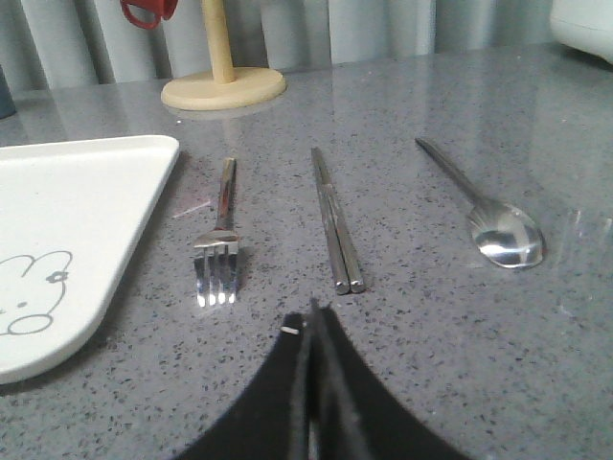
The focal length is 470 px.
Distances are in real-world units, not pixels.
[request] What is the distance between point 33,37 and point 81,191, measured point to point? No need to be exact.
[reply] 41 cm
[request] Find the depth of point 432,196. No need to be exact.
[reply] 31 cm
[request] Estimate the distance from the camera to point 445,404. No need to be exact.
[reply] 17 cm
[request] camera to point 54,19 distance pls
No need to be exact.
[reply] 63 cm
[request] What's the z-distance of point 246,338 from the camera? No need to be exact.
[reply] 21 cm
[request] Quick one: depth of point 81,191? No need to be exact.
[reply] 36 cm
